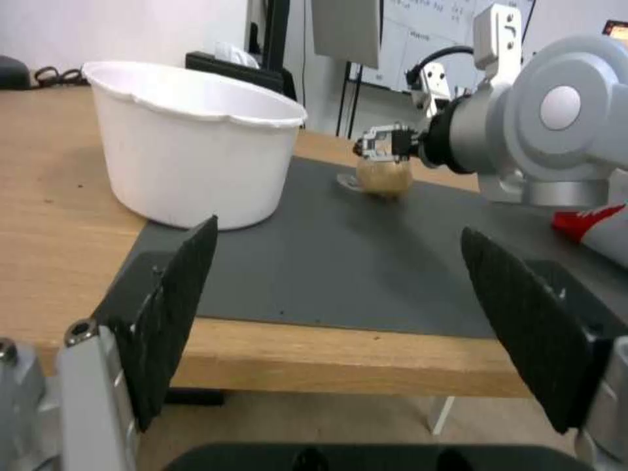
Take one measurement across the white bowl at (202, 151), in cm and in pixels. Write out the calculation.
True size ≈ 17.6 cm
Endpoints: (101, 133), (287, 166)
Size in pixels = √((287 - 101)² + (166 - 133)²) = 189 px
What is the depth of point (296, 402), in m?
1.251
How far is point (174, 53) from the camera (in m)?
0.716
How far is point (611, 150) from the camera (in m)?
0.207
